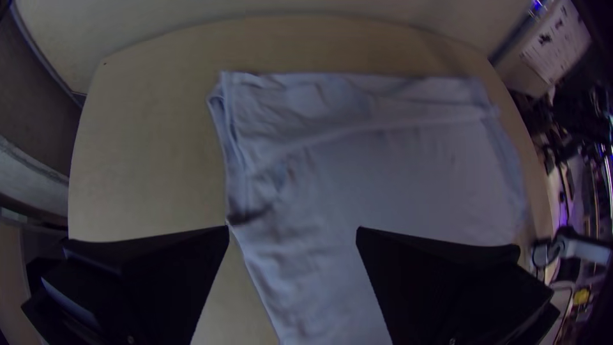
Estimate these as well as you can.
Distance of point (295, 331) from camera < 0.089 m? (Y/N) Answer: N
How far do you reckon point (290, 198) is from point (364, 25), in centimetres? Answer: 46.5
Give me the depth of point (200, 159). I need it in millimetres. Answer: 263
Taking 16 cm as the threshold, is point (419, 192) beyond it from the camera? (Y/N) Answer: Y
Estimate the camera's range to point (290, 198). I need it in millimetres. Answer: 257
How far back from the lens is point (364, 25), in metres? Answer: 0.429
